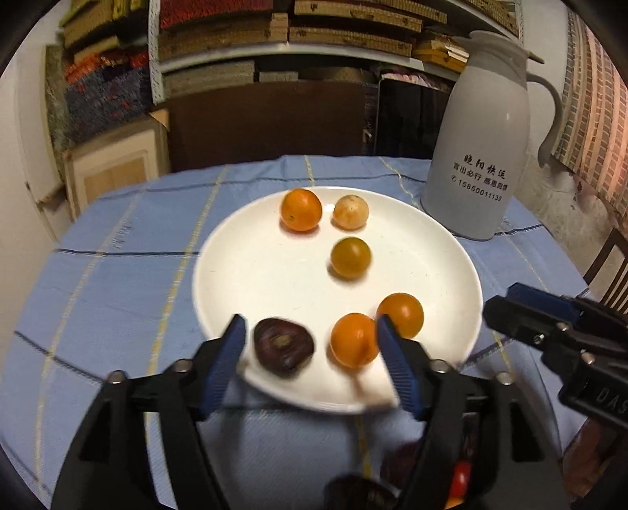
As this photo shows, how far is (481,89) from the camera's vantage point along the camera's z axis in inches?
7.09

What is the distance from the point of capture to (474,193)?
253mm

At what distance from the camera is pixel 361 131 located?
36.46 inches

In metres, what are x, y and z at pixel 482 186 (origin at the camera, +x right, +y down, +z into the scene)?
(0.219, -0.091, 0.241)

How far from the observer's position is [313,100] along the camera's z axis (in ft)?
2.694

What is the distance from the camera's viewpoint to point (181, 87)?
71.6 cm

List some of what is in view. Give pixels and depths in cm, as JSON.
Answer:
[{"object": "tall white jug", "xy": [483, 165], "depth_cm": 22.5}, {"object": "pale fruit", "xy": [350, 212], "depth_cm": 26.3}, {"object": "yellow tomato", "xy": [350, 258], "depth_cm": 20.6}, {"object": "white plate", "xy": [267, 275], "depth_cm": 22.6}, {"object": "dark chestnut", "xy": [283, 349], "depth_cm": 14.3}]

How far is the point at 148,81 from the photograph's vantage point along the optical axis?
0.662 meters

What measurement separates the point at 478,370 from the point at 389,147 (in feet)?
3.318

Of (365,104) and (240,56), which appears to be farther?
(365,104)

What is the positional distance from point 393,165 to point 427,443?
48.3cm

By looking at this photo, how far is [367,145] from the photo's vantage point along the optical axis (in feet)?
3.180

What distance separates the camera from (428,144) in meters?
0.956

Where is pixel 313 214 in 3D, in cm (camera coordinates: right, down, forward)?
(0.3, -4.6, 25.0)

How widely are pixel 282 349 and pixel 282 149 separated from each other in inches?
37.02

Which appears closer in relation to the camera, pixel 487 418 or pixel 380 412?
pixel 487 418

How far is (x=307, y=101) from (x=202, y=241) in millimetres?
831

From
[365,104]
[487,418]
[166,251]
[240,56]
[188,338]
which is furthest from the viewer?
[365,104]
